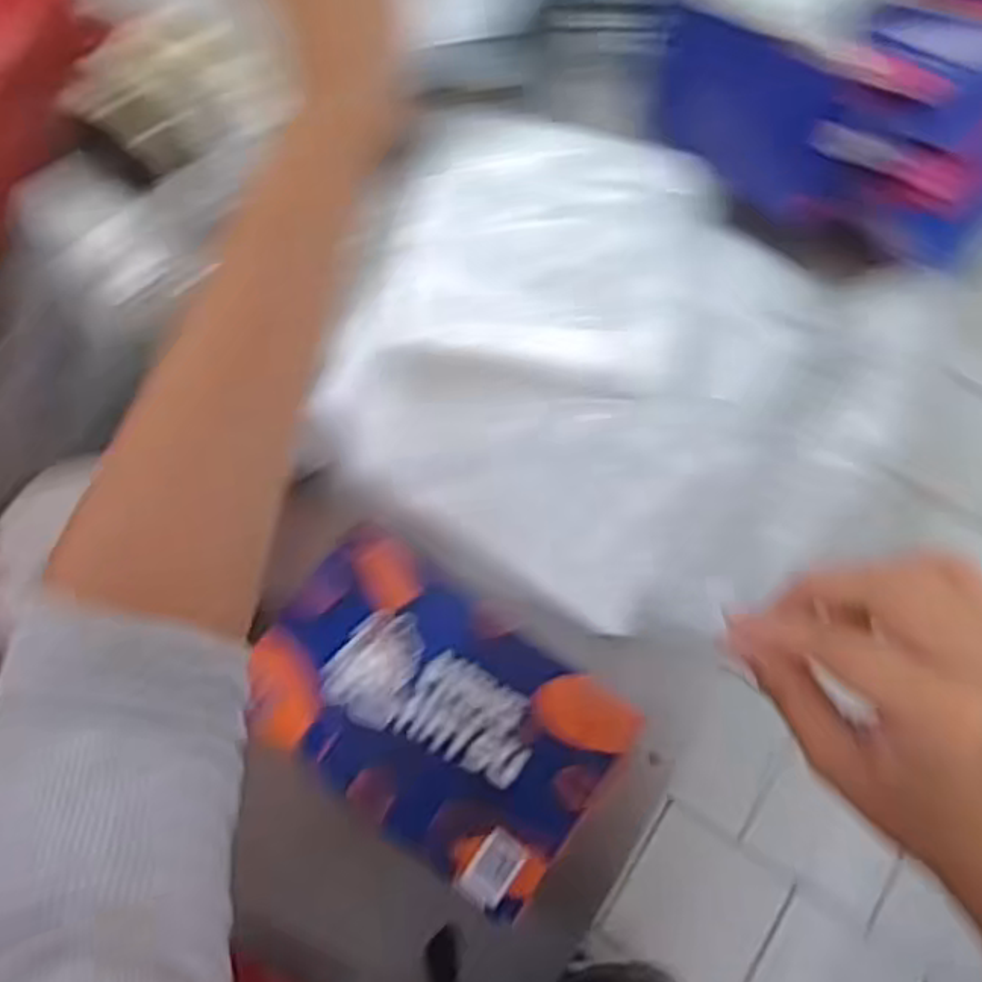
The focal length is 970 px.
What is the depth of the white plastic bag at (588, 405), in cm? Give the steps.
Opposite edges: (375, 225), (880, 490)
Physical span ≈ 37.6 cm
Span in the image = √((880 − 375)² + (490 − 225)²) = 570 px
Distance = focal length × physical span ÷ span in the image = 970 × 37.6 ÷ 570 = 64.0 cm
